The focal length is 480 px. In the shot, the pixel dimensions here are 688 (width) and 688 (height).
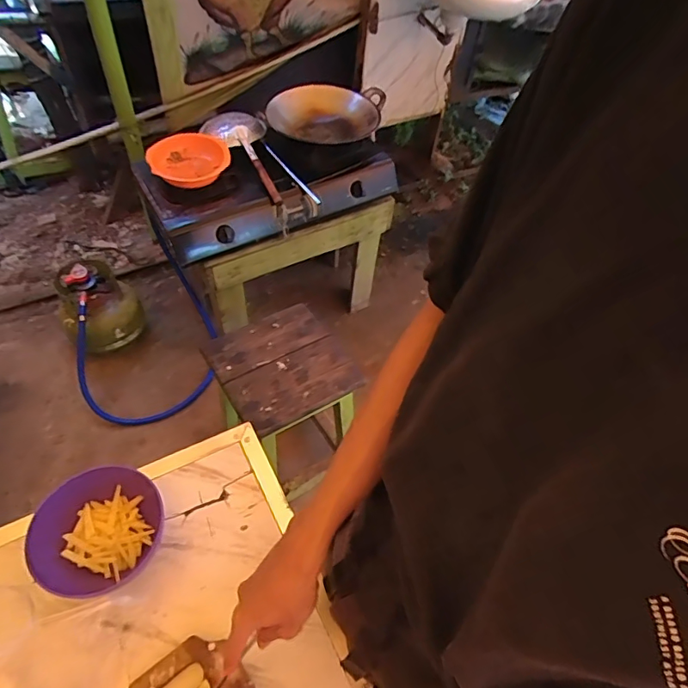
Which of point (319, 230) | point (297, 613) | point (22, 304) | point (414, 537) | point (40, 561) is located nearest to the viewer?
point (414, 537)

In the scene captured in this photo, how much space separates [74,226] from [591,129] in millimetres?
2174

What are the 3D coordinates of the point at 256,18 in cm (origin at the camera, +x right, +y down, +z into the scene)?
(-30.3, -113.2, 166.8)

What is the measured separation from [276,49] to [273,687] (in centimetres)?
193.1

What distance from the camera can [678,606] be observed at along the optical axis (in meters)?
0.18

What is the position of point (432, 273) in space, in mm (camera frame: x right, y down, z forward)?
(75, -60, 409)

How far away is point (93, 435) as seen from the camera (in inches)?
58.97

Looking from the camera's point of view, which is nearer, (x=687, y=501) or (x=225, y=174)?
(x=687, y=501)

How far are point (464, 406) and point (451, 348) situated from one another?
42 millimetres

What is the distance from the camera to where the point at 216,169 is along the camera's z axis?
129.1 centimetres

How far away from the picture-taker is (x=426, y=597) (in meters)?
0.34

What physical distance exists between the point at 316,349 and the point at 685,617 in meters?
1.01

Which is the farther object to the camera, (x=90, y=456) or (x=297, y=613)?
(x=90, y=456)

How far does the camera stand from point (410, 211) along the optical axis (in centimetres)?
232.2

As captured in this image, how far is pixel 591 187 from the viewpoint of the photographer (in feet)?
0.76

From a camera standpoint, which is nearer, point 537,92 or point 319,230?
point 537,92

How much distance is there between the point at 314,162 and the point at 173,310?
0.83m

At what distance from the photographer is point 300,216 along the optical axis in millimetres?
1341

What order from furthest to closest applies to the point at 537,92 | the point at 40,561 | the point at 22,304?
the point at 22,304, the point at 40,561, the point at 537,92

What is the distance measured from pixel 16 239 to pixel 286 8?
53.55 inches

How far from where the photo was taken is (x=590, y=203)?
230mm

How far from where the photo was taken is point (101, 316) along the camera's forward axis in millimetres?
1560

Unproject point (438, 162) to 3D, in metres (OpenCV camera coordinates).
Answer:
(0.502, -0.965, 2.558)
